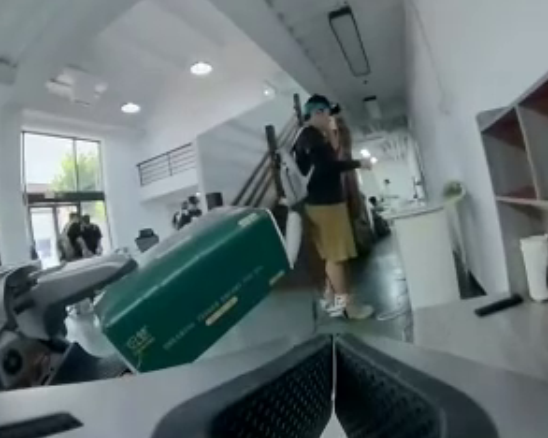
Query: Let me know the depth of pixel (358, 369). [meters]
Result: 0.09 m
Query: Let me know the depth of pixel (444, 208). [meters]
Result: 1.38 m
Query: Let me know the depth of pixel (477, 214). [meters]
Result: 1.39 m
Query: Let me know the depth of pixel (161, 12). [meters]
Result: 2.56 m
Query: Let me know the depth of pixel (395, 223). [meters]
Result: 1.51 m
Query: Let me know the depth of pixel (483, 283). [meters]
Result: 1.53 m
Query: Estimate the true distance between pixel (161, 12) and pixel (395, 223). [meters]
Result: 3.11 m
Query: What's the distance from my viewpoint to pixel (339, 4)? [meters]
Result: 2.10 m
